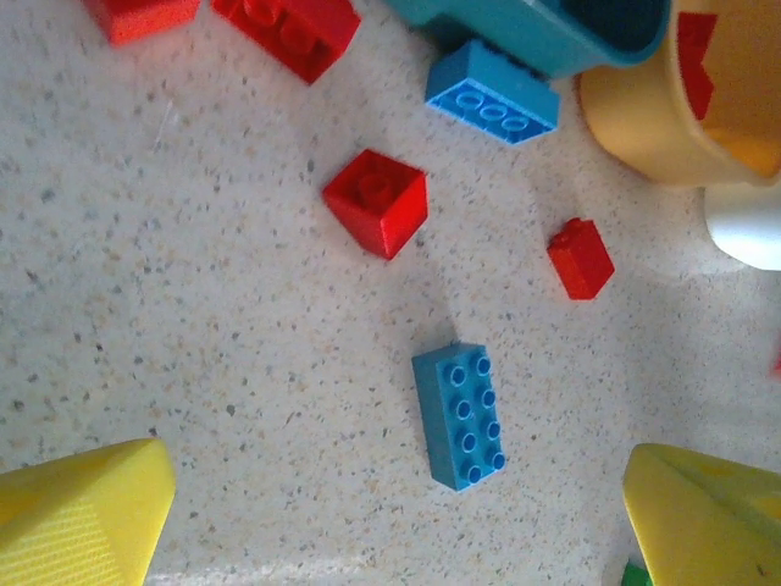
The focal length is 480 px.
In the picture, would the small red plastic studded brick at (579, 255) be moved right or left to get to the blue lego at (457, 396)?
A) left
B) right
A
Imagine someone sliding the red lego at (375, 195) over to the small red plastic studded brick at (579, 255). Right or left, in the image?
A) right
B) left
A
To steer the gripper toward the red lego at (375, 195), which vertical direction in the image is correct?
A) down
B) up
B
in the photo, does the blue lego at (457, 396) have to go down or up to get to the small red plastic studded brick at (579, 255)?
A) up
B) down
A
